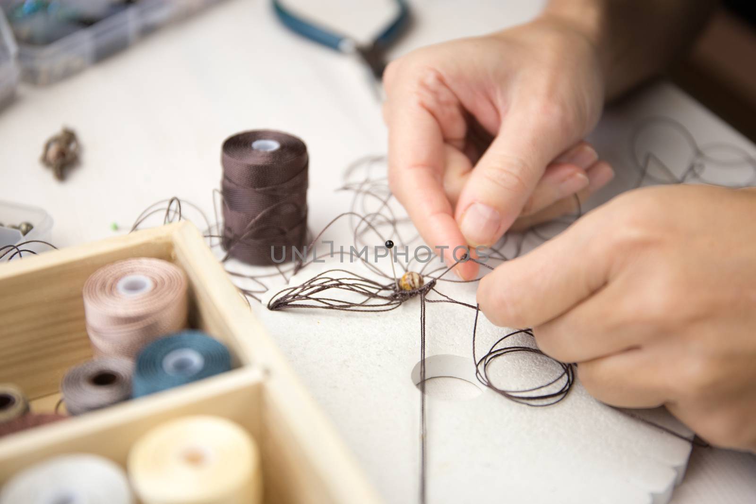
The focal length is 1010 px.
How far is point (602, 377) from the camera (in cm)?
40.1
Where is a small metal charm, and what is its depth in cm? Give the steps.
Pixel: (61, 152)
Opposite edges: (55, 177), (70, 129)
Apparent size = √((70 - 55)² + (177 - 129)²) = 50 px
Physical size ≈ 2.7 cm
Distance = focal length × physical size / apparent size = 1010 × 2.7 / 50 = 54.5 cm
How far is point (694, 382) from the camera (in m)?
0.38
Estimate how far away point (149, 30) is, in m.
0.68
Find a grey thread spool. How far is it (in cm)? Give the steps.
Pixel: (97, 385)
Opposite edges: (63, 398), (133, 370)
Apparent size = √((133 - 63)² + (398 - 370)²) = 75 px
Physical size ≈ 2.7 cm
Distance = focal length × physical size / apparent size = 1010 × 2.7 / 75 = 36.4 cm
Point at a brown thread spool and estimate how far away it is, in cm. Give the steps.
Pixel: (263, 195)
Opposite edges: (262, 264), (266, 130)
Apparent size = √((266 - 262)² + (264 - 130)²) = 134 px
Physical size ≈ 6.3 cm
Distance = focal length × physical size / apparent size = 1010 × 6.3 / 134 = 47.5 cm
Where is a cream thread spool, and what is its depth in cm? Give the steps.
Pixel: (134, 305)
Opposite edges: (89, 334), (183, 273)
Apparent size = √((183 - 89)² + (334 - 273)²) = 112 px
Physical size ≈ 4.1 cm
Distance = focal length × physical size / apparent size = 1010 × 4.1 / 112 = 37.0 cm
